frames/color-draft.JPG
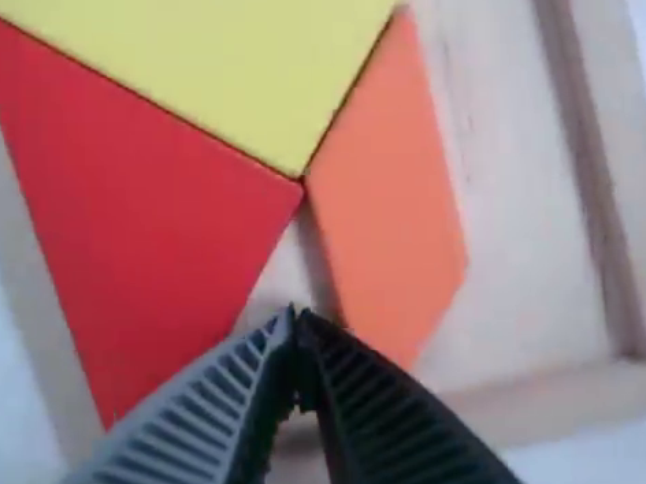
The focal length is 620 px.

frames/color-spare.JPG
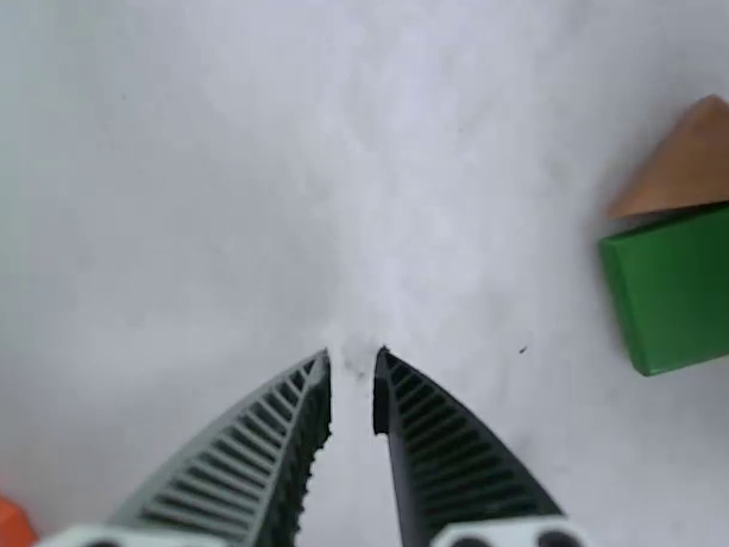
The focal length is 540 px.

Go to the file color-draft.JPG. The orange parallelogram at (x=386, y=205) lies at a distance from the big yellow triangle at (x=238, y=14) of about 1.7 inches.
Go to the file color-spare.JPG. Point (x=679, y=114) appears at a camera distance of 4.9 inches.
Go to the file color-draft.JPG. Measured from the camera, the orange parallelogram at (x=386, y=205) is 4.5 inches away.
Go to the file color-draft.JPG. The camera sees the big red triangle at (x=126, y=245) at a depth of 4.5 inches.
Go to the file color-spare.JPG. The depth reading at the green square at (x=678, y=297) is 4.9 inches.
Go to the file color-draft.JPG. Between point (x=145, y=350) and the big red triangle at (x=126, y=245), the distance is 0.8 inches.
